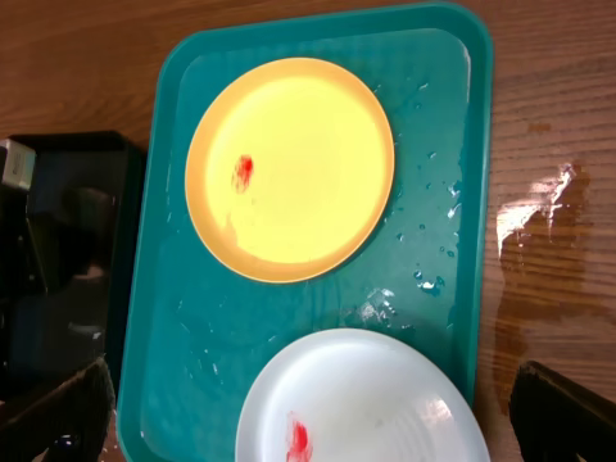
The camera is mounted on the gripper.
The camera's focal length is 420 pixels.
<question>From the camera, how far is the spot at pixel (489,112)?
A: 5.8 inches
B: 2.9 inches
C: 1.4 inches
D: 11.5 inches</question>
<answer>D: 11.5 inches</answer>
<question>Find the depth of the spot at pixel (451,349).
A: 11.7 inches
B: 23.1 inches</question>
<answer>A: 11.7 inches</answer>
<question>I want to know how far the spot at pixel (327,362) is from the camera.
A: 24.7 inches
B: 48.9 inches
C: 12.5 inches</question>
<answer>C: 12.5 inches</answer>
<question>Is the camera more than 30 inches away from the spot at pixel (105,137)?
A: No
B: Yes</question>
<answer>A: No</answer>
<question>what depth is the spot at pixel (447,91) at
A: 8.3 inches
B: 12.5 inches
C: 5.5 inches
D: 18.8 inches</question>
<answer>B: 12.5 inches</answer>
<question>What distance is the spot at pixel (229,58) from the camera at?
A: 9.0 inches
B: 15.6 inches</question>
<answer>B: 15.6 inches</answer>
